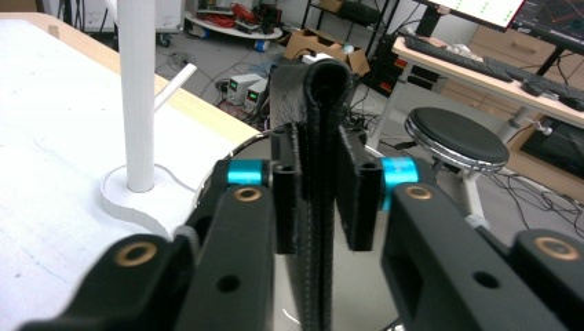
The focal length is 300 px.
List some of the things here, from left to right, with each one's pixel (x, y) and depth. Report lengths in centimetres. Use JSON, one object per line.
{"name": "wooden desk", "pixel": [61, 115], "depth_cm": 30.9}
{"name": "white plastic stand", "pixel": [142, 192], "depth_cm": 23.8}
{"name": "white power supply box", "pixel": [237, 87], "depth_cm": 167.8}
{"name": "white power supply box", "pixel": [255, 95], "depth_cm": 164.9}
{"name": "cardboard box", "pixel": [302, 42], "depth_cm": 227.6}
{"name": "black keyboard", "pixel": [419, 46], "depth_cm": 119.8}
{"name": "black round stool", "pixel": [455, 139], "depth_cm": 85.3}
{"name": "black computer mouse", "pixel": [535, 88], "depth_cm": 106.5}
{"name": "wooden desk", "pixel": [557, 179], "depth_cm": 193.8}
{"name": "black keyboard", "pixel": [558, 88], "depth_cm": 116.9}

